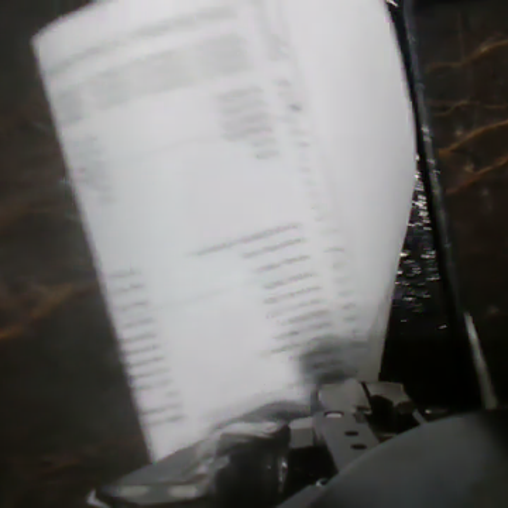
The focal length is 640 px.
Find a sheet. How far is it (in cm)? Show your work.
Pixel: (230, 212)
Endpoints: (89, 241), (413, 148)
Span in the image = √((413 - 89)² + (241 - 148)²) = 337 px
Physical span ≈ 14.5 cm
Depth = focal length · physical span / span in the image = 640 · 14.5 / 337 = 27.5 cm
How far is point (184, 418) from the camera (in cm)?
27.9
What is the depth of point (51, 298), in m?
0.280
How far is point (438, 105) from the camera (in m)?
0.276
